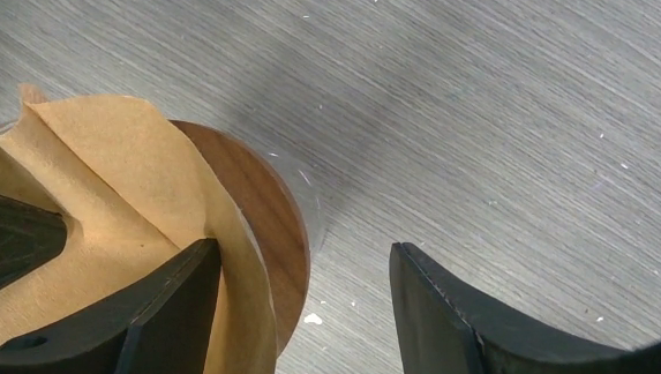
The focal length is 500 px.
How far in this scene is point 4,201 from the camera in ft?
0.375

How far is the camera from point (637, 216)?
293 mm

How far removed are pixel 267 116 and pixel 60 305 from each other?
0.615 feet

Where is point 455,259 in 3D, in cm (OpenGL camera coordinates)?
(7.5, -4.3, -30.2)

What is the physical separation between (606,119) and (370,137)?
5.30 inches

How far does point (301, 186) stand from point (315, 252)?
41mm

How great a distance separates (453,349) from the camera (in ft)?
0.281

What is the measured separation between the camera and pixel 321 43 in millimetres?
299

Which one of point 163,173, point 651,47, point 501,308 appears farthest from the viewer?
point 651,47

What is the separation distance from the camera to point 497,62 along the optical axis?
293 millimetres

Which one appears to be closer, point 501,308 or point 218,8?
point 501,308

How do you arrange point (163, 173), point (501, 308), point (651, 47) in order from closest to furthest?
point (501, 308), point (163, 173), point (651, 47)

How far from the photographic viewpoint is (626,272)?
29.5 centimetres

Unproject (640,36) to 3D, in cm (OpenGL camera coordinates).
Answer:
(17.5, 8.5, -28.6)

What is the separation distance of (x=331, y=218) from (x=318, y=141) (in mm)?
48

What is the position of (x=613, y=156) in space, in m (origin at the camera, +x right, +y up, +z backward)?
(0.162, 0.018, -0.292)

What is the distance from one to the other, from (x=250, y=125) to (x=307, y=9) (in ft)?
0.252

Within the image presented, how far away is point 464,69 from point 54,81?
0.256 meters

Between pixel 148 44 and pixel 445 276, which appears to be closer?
pixel 445 276

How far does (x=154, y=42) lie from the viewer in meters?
0.306

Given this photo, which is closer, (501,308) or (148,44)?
(501,308)

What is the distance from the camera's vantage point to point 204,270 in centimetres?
12.6

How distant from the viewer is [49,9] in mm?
310
